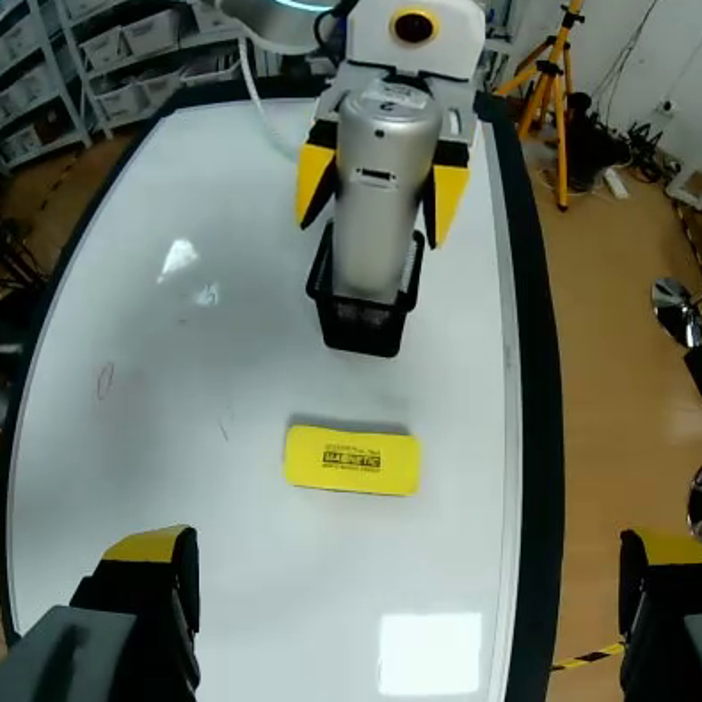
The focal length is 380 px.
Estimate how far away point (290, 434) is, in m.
0.292
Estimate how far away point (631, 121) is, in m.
1.831
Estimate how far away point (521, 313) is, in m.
0.388
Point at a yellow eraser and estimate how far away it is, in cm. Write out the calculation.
Pixel: (374, 462)
Edge pixels: (284, 454), (419, 467)
Apparent span = sqrt((419 - 284)^2 + (467 - 454)^2) = 136 px
Physical span: about 10.8 cm
Distance from the camera = focal length * physical span / apparent span = 380 * 10.8 / 136 = 30.2 cm
